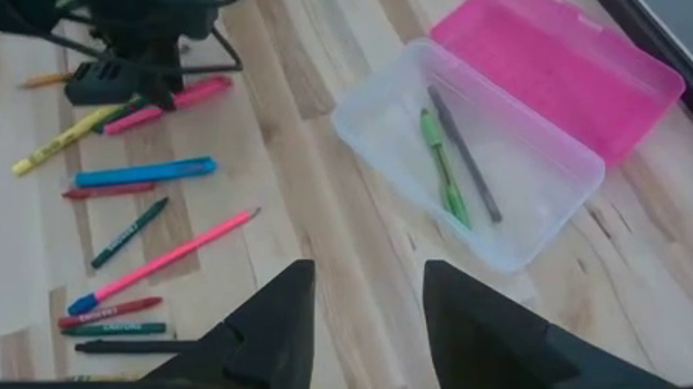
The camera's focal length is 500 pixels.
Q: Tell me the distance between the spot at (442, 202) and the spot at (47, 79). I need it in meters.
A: 0.438 m
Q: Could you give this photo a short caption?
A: Robot gripper above scattered pens and crayons
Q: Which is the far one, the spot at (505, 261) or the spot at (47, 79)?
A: the spot at (47, 79)
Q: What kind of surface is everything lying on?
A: A light wood-grain surface
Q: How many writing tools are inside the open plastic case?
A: Two
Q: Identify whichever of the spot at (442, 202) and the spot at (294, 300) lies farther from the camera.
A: the spot at (442, 202)
